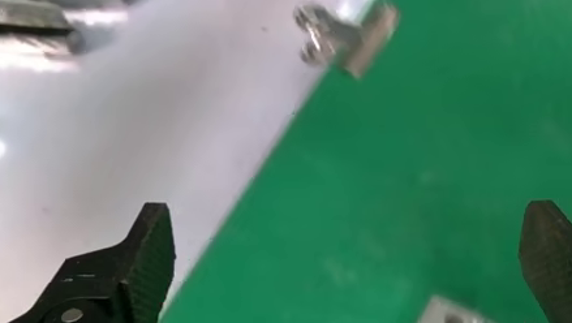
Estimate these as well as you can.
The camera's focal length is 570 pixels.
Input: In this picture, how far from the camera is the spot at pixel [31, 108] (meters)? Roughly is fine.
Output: 0.57
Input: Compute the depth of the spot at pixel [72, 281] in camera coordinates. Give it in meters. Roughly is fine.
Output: 0.12
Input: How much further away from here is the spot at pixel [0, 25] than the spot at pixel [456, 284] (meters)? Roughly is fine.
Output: 0.33
